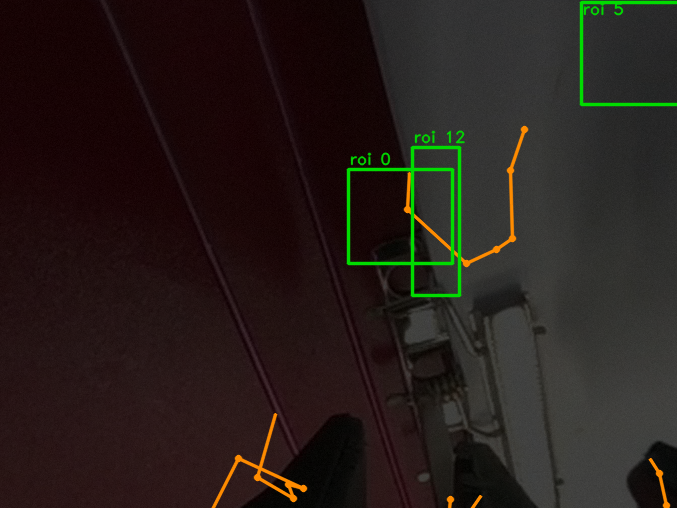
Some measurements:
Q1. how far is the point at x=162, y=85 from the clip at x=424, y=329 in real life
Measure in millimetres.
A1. 65 mm

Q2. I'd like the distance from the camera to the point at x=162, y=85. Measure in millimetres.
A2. 130 mm

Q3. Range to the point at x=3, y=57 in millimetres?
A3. 124 mm

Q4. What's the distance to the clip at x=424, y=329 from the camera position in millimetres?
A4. 163 mm

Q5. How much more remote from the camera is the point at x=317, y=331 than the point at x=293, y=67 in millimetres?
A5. 30 mm

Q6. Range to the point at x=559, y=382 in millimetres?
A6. 180 mm

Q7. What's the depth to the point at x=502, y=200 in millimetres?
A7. 151 mm

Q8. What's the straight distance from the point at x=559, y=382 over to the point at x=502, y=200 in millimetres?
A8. 50 mm

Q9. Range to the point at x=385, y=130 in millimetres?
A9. 140 mm

